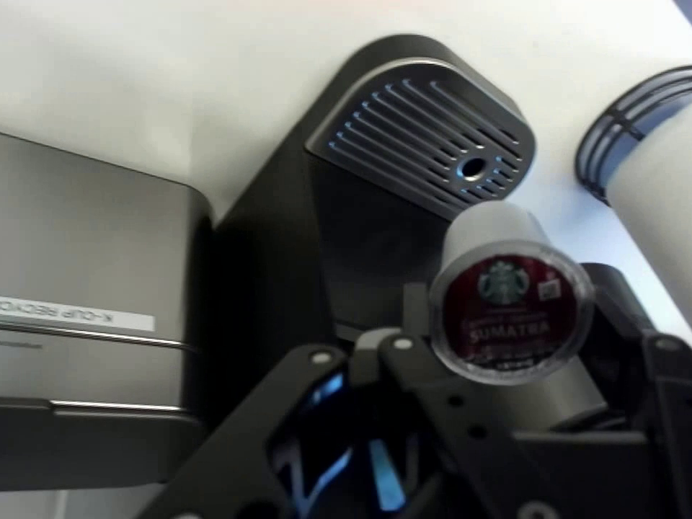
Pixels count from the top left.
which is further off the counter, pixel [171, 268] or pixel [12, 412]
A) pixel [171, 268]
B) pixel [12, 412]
B
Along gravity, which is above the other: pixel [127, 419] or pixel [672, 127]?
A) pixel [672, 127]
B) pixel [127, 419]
B
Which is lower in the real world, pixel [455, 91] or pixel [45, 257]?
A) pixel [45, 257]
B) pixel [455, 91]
B
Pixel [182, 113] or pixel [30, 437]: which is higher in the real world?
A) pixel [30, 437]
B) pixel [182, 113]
A
